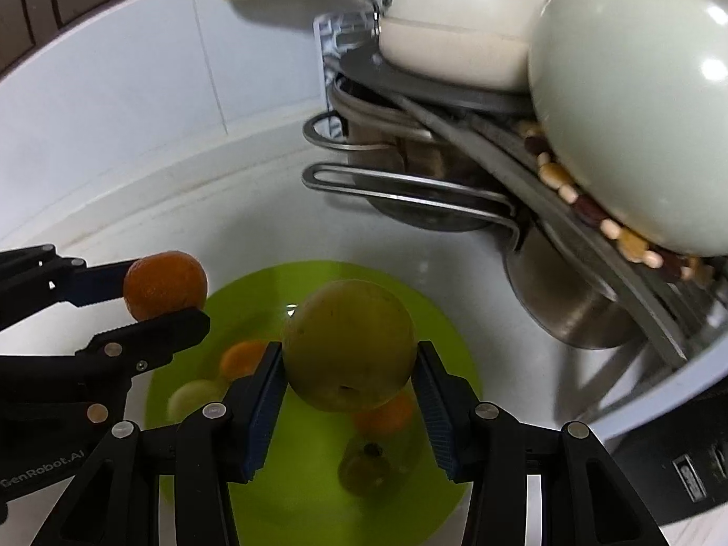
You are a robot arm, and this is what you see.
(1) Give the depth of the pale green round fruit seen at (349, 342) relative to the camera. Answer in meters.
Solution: 0.095 meters.
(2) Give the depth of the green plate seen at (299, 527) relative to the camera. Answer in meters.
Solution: 0.137 meters.
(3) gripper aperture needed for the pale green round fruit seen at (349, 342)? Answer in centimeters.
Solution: 4.4 centimeters.
